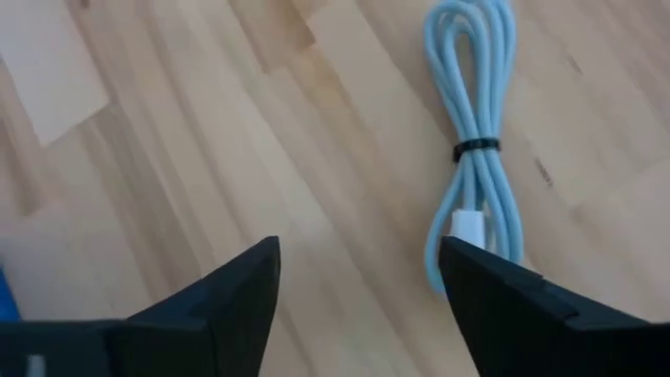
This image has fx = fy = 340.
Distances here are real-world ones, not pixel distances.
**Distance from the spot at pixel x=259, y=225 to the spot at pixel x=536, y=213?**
0.109 m or so.

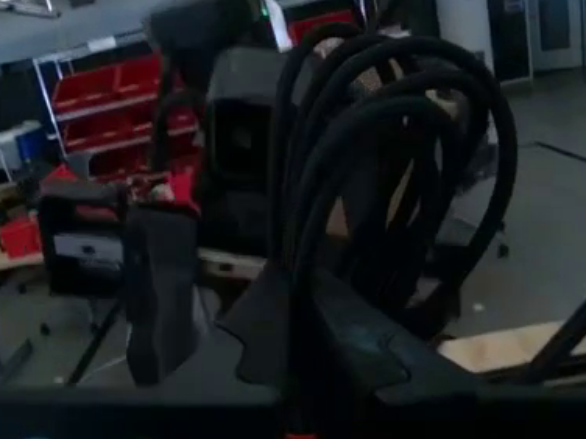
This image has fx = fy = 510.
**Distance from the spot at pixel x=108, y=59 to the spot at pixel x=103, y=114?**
1.017 m or so.

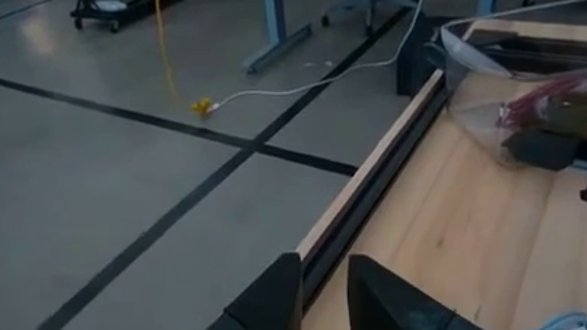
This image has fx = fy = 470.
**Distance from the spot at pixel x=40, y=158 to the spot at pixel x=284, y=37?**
1.666 m or so.

